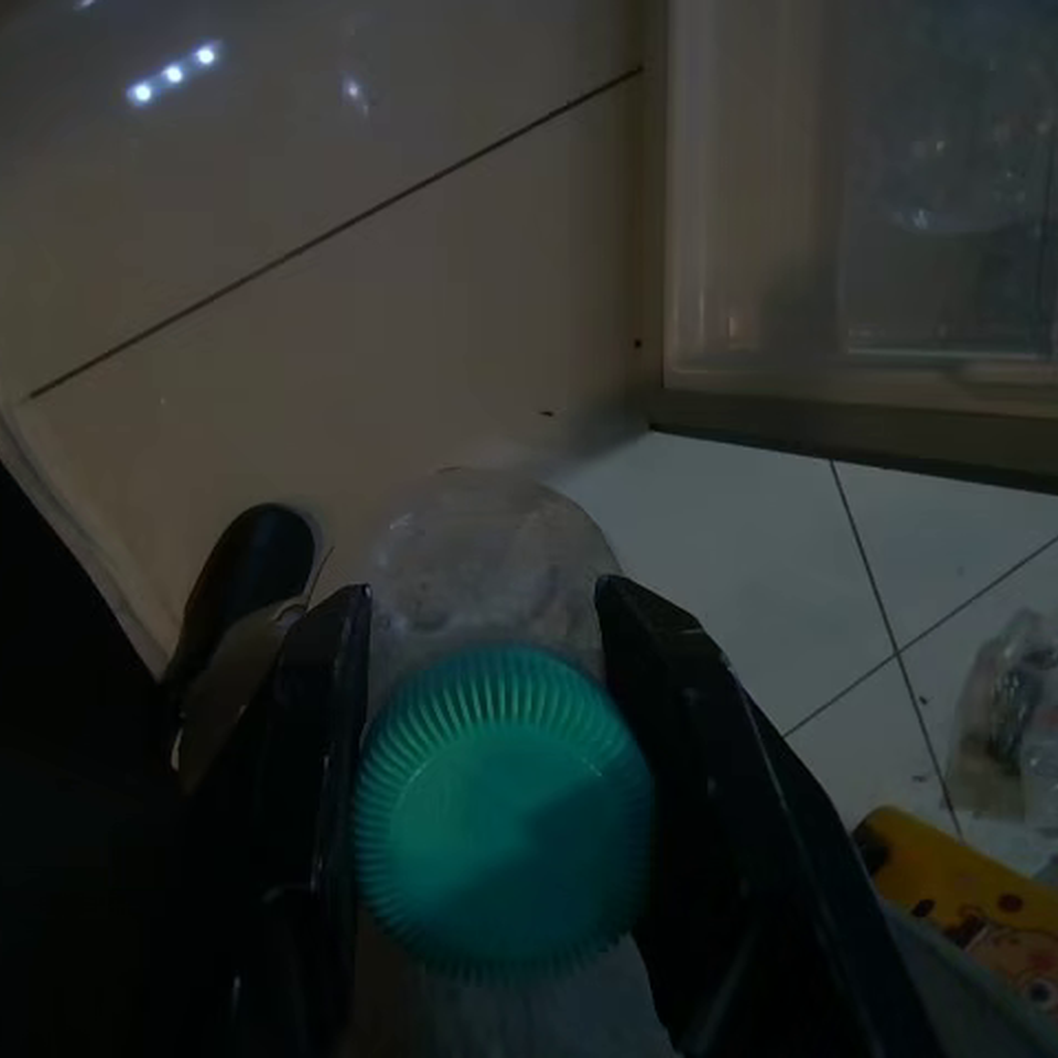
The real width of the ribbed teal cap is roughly 26 mm.
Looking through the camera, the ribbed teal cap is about 78 mm away.
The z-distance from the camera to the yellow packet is 725 mm.
